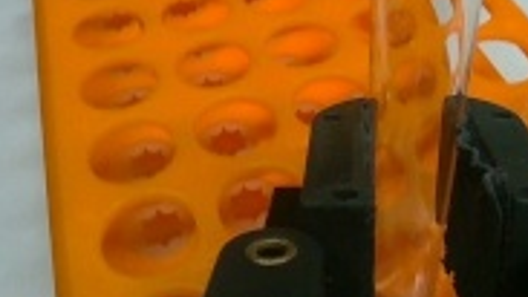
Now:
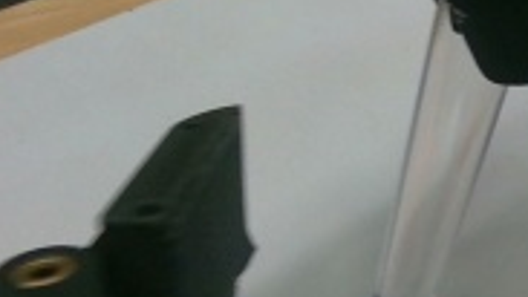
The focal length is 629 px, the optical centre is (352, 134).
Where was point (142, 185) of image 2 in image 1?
on the gripper
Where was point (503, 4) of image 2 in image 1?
moved
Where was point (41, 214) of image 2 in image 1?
out of view
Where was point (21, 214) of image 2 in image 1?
out of view
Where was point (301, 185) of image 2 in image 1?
out of view
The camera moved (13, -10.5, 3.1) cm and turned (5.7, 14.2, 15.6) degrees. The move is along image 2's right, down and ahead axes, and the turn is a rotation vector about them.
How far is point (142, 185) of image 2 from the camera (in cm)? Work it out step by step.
In image 1: it moves with the camera, so can't triangulate
Depth ≈ 8.0 cm
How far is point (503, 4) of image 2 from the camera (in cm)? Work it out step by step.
In image 1: it moved, so can't triangulate
Depth ≈ 8.1 cm
